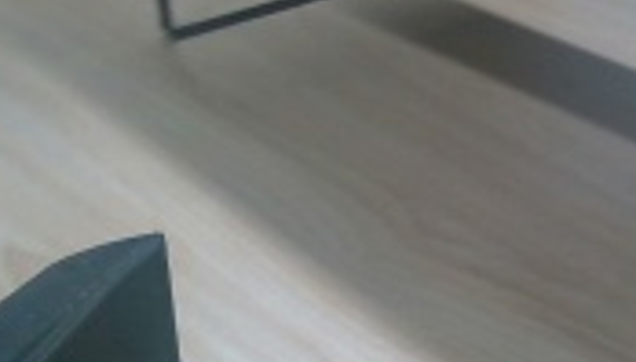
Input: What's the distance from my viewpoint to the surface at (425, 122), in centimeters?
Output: The surface at (425, 122) sits about 47.2 cm away.
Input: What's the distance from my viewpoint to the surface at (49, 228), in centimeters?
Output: The surface at (49, 228) sits about 40.0 cm away.
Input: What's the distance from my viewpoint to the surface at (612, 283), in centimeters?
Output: The surface at (612, 283) sits about 33.7 cm away.
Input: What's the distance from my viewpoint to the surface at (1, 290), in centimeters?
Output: The surface at (1, 290) sits about 36.1 cm away.
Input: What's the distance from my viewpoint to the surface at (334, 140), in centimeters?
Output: The surface at (334, 140) sits about 45.8 cm away.
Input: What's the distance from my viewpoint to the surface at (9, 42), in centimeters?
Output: The surface at (9, 42) sits about 59.3 cm away.
